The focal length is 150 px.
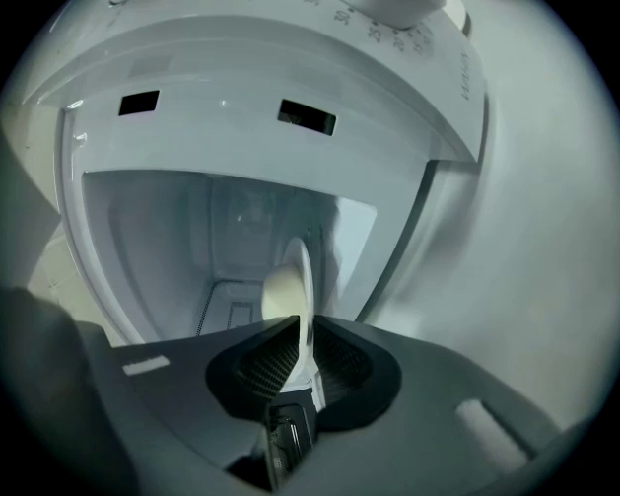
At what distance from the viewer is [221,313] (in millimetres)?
298

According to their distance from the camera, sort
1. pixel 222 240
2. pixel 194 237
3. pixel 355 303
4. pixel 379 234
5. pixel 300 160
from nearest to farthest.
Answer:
pixel 300 160 → pixel 379 234 → pixel 355 303 → pixel 194 237 → pixel 222 240

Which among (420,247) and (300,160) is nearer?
(300,160)

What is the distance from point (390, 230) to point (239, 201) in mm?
314

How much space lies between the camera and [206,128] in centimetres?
4.3

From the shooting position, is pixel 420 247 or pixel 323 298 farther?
pixel 323 298

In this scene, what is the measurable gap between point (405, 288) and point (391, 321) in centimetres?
3.7

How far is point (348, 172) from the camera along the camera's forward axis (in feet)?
0.22

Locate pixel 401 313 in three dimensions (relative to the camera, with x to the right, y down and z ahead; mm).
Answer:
(82, 59, 116)

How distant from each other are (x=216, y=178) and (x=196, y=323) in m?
0.30

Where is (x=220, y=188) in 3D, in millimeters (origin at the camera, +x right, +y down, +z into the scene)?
(-194, -127, 280)

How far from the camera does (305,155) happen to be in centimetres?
6.0

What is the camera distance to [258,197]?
0.31 metres

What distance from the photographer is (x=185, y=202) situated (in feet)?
0.71

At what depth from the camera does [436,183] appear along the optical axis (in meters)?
0.09

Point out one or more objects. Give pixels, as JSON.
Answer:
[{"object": "plate", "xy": [304, 274]}]

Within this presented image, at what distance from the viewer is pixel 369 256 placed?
10.0cm

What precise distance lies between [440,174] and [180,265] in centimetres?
37.5
